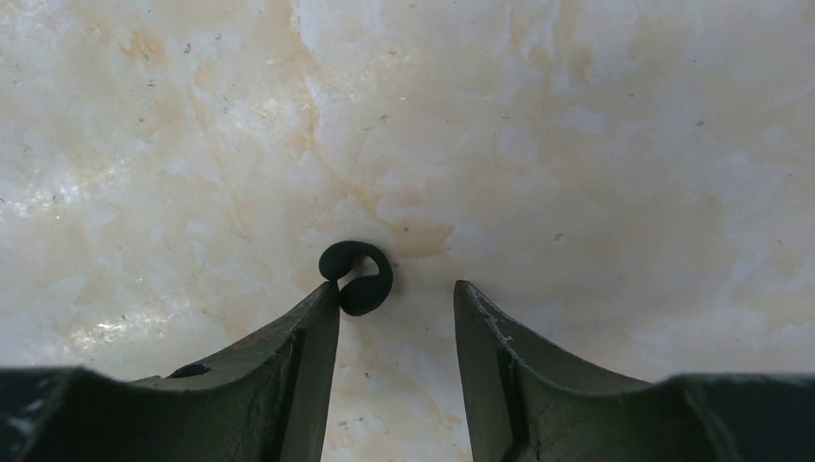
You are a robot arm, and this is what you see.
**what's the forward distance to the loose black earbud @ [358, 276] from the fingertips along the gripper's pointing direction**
0.7 cm.

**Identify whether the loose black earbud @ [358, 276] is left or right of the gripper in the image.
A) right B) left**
B

